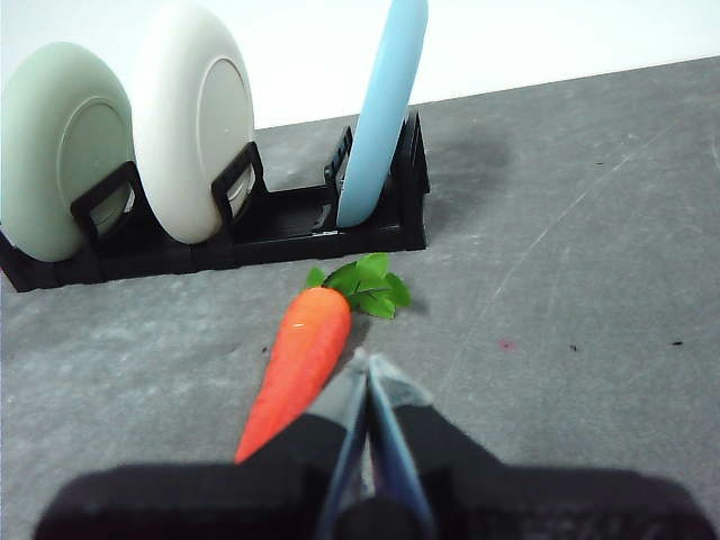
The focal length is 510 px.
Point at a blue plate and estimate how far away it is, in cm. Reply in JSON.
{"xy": [401, 45], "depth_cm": 32.1}
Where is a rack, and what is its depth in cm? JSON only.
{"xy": [288, 224], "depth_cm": 49.2}
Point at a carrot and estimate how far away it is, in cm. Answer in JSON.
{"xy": [313, 331], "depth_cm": 29.9}
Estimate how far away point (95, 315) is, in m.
0.429
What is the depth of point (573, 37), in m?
0.674
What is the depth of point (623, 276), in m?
0.333
